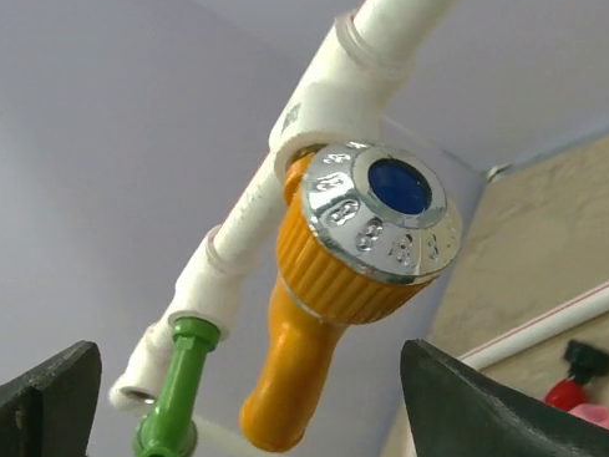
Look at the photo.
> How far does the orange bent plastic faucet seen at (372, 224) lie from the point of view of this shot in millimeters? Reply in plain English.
Its depth is about 111 millimetres.
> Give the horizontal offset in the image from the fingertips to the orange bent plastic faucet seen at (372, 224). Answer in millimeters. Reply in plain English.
Probably 25 millimetres right.
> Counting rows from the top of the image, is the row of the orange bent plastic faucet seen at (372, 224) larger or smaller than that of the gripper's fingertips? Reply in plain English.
The row number is smaller for the orange bent plastic faucet seen at (372, 224).
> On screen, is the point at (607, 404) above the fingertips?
No.
